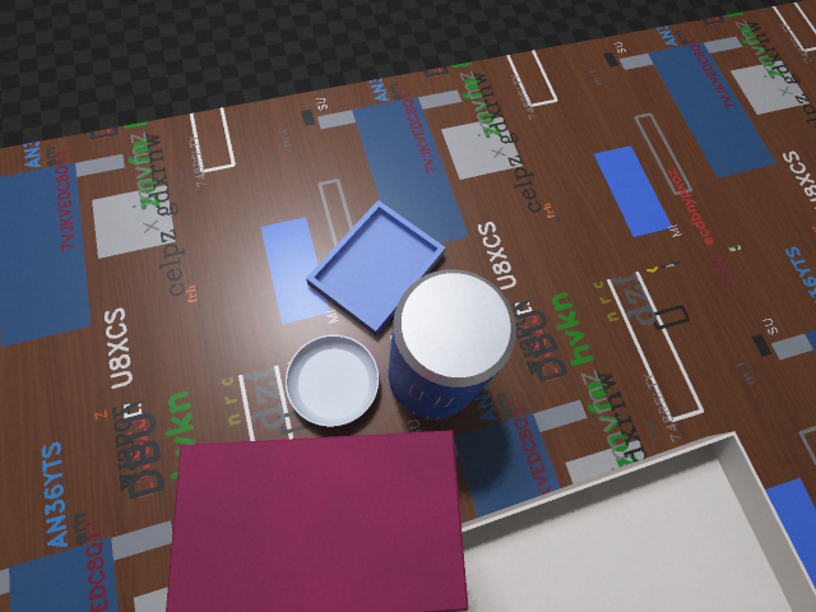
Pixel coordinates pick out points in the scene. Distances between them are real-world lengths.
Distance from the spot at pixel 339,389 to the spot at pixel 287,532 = 203 mm
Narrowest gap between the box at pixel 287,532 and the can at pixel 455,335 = 32 mm
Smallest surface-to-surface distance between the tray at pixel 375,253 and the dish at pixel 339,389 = 15 mm
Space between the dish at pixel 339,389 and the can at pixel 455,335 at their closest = 7 mm
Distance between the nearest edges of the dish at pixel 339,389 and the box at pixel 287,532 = 27 mm
